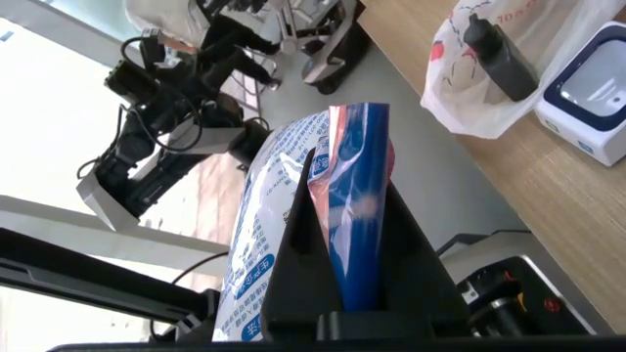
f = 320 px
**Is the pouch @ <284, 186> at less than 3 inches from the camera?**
No.

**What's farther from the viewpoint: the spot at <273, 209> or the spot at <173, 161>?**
The spot at <173, 161>.

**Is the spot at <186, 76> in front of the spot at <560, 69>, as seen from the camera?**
No.

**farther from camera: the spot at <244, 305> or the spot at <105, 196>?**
The spot at <105, 196>.

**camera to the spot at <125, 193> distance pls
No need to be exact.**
24 inches.

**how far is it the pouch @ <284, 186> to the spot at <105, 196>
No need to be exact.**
24 inches.

